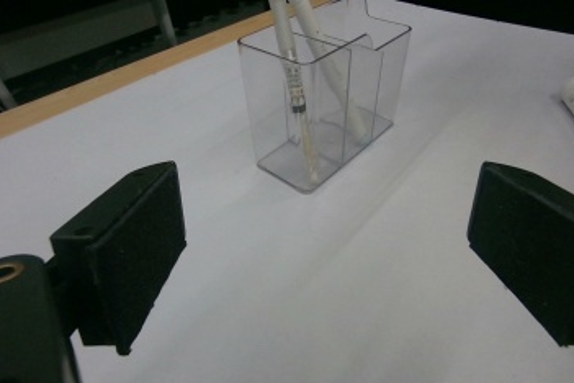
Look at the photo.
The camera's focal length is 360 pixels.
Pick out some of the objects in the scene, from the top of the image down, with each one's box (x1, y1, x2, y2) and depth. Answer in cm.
1. clear plastic pen holder: [239, 0, 410, 193]; 22.1 cm
2. white pen: [268, 0, 319, 183]; 24.0 cm
3. white pen: [289, 0, 371, 144]; 27.0 cm

